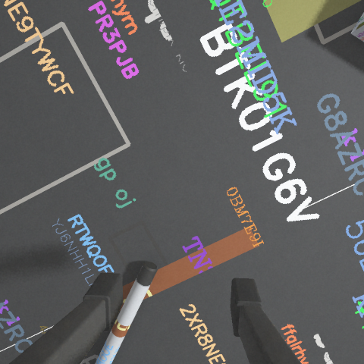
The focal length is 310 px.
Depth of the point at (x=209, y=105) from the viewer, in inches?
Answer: 7.4 in.
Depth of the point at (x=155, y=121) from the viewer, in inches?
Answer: 7.6 in.
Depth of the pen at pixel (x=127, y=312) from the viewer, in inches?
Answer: 8.2 in.
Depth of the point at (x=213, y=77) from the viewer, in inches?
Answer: 7.3 in.
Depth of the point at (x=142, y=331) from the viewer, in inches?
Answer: 8.8 in.
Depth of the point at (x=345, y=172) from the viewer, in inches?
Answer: 7.4 in.
